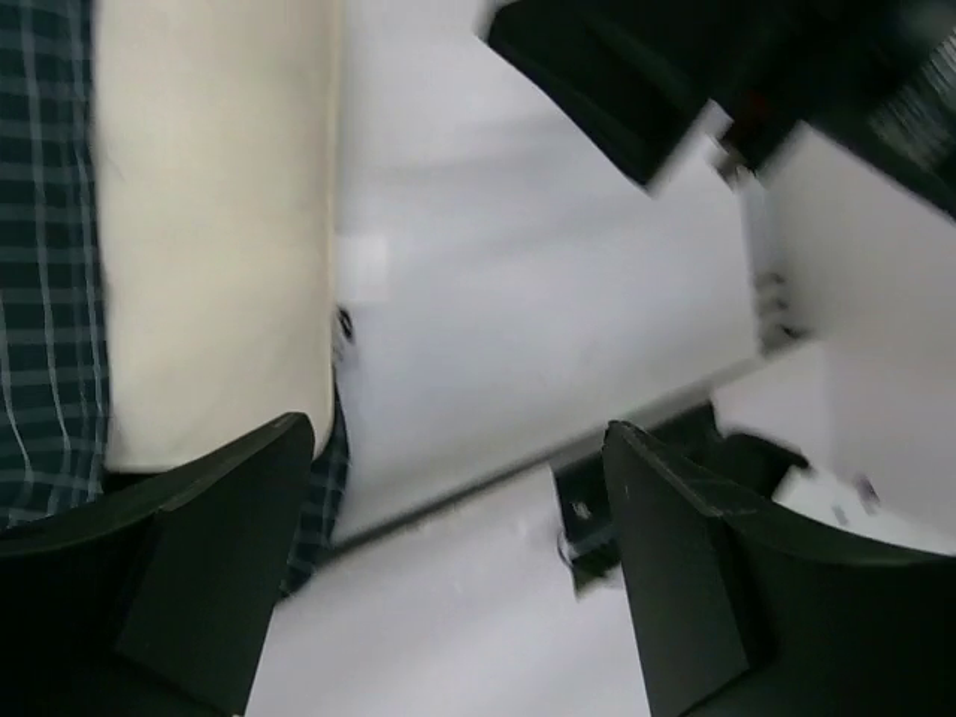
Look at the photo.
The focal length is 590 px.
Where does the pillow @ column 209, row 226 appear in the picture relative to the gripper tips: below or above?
Above.

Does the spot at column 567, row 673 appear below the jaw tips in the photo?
Yes.

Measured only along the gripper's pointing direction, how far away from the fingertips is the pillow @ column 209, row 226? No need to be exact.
About 14 cm.

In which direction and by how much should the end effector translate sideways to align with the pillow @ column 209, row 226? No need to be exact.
12 cm left.

